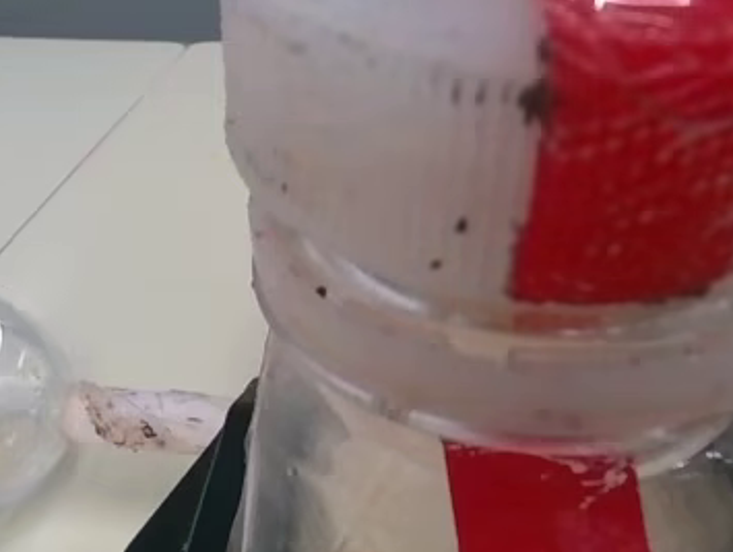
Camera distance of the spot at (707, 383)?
About 0.062 metres.

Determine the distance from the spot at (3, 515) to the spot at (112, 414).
About 0.048 metres.

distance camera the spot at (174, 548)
About 0.066 metres.

